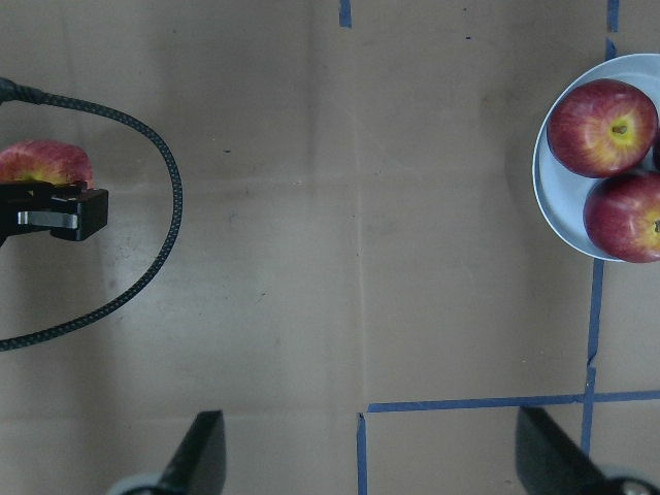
the plate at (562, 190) left or right of hand: Right
TCP approach offset of the plate: 289 mm
